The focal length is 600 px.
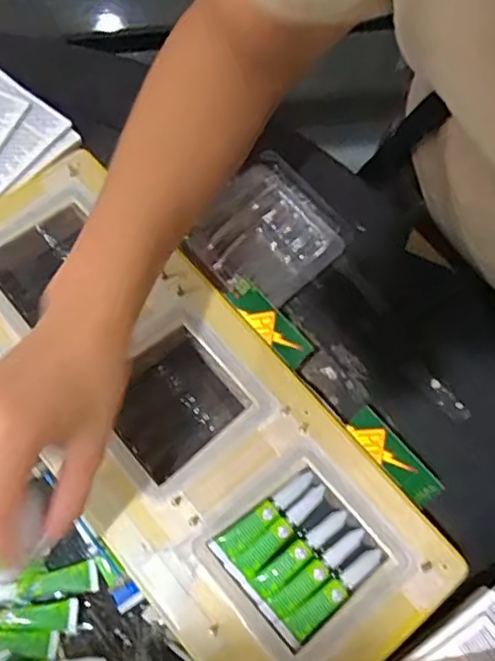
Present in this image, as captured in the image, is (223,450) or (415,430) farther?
(415,430)

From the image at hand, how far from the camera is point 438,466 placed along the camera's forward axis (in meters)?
0.43

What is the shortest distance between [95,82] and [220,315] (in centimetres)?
27.6

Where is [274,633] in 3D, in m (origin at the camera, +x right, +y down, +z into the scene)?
(0.017, 0.189, 0.360)

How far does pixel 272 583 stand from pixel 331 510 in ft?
0.20

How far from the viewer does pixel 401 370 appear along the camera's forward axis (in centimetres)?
46.7

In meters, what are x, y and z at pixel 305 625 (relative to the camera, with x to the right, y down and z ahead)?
(0.037, 0.185, 0.361)

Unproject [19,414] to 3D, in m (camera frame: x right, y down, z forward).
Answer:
(-0.100, 0.037, 0.258)

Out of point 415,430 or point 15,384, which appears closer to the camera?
point 15,384

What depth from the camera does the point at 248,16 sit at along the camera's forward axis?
0.35 metres

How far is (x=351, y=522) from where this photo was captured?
0.39m

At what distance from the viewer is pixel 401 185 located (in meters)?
0.57

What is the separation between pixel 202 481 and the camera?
0.39 m

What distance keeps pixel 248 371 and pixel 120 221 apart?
0.15 metres

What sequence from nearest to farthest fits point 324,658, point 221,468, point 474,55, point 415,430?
point 474,55, point 324,658, point 221,468, point 415,430

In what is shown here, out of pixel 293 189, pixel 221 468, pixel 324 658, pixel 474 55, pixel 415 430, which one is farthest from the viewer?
pixel 293 189

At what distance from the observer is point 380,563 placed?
14.84 inches

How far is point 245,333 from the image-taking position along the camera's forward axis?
437 mm

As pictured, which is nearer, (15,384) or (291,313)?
(15,384)

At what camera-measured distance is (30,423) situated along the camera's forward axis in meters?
0.26

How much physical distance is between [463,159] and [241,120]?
0.18 m

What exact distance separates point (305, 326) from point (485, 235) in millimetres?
156

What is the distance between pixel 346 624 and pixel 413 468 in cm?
10.8
